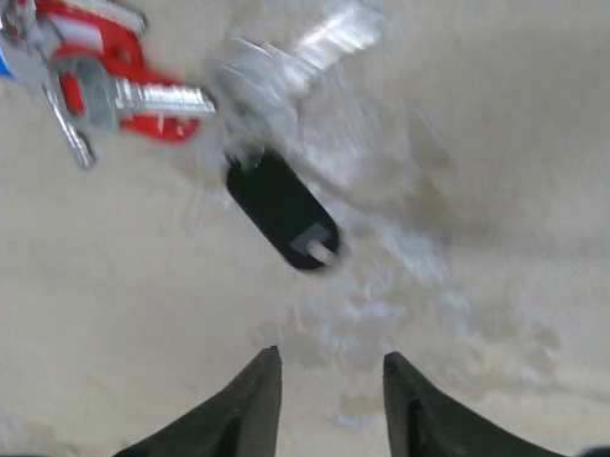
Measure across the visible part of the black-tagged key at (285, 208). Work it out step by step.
Actual size ≈ 2.0 cm
Opposite edges: (260, 229), (308, 190)
Size in the image = √((308 − 260)² + (229 − 190)²) = 62 px
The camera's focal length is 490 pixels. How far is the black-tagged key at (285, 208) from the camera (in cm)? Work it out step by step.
Distance = focal length × actual size ÷ size in the image = 490 × 2.0 ÷ 62 = 15.8 cm
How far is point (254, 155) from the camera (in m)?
0.161
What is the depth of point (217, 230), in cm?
18.4
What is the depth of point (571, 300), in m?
0.162
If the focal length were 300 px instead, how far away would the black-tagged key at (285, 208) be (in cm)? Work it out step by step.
Distance = focal length × actual size ÷ size in the image = 300 × 2.0 ÷ 62 = 9.7 cm
